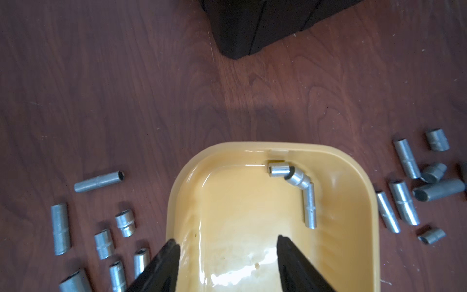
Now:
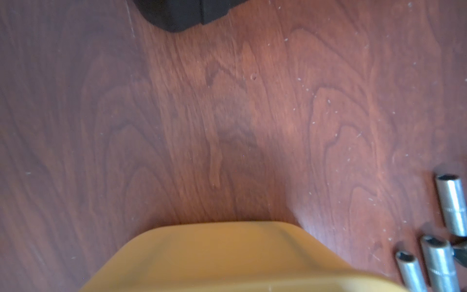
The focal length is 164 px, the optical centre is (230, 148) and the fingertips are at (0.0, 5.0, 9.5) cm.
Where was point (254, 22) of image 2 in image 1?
[274, 54]
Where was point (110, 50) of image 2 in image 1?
[202, 69]
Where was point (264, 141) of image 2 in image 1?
[281, 116]
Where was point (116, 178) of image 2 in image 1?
[200, 133]
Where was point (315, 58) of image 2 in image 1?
[309, 70]
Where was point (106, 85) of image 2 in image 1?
[199, 85]
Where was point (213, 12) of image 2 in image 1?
[255, 49]
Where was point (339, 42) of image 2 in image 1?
[322, 62]
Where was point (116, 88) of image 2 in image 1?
[203, 87]
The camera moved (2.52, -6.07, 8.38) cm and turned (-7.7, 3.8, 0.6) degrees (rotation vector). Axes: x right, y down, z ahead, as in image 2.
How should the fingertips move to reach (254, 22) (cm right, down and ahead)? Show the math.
Same point in image 1: (274, 54)
Lens distortion: small
Without the rotation = (274, 54) rotated by (7.7, -3.8, -0.6) degrees = (265, 24)
Parallax in x = 265 - 254 = 11 px
Pixels from centre = 265 - 230 = 35 px
Depth = (focal length * move right - pixels from centre * move ahead) / parallax = (164 * 2.52 - 35 * 8.38) / 11 = (413.28 - 293.3) / 11 = 119.98 / 11 = 10.9 cm
Right of the camera: about 1.6 cm
Down from the camera: about -7.9 cm
Offset = (right, down, depth) - fingertips = (1.6, -7.9, 10.9) - (0.0, 5.0, 9.5) = (1.6, -12.9, 1.4) cm
Between the fingers? no
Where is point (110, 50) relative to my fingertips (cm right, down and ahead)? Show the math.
Same point in image 1: (202, 69)
Lens distortion: small
Without the rotation = (202, 69) rotated by (7.7, -3.8, -0.6) degrees = (187, 39)
Parallax in x = 187 - 110 = 77 px
Pixels from centre = 187 - 230 = -43 px
Depth = (focal length * move right - pixels from centre * move ahead) / parallax = (164 * 2.52 - (-43) * 8.38) / 77 = (413.28 - (-360.34)) / 77 = 773.62 / 77 = 10.0 cm
Right of the camera: about -7.4 cm
Down from the camera: about -5.6 cm
Offset = (right, down, depth) - fingertips = (-7.4, -5.6, 10.0) - (0.0, 5.0, 9.5) = (-7.4, -10.6, 0.5) cm
Between the fingers? no
